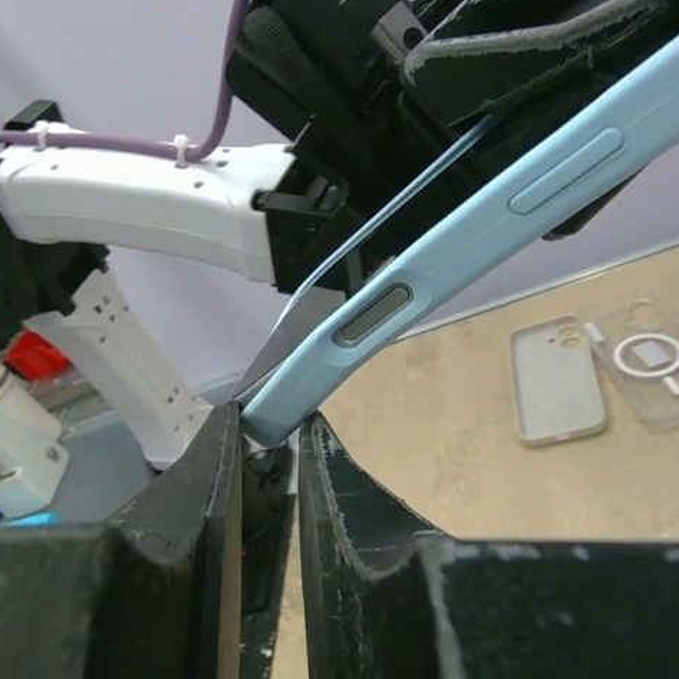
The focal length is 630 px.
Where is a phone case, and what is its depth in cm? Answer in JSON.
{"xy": [557, 392], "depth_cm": 57.9}
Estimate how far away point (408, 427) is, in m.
0.656
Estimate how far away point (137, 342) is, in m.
0.504
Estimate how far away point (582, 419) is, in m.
0.544
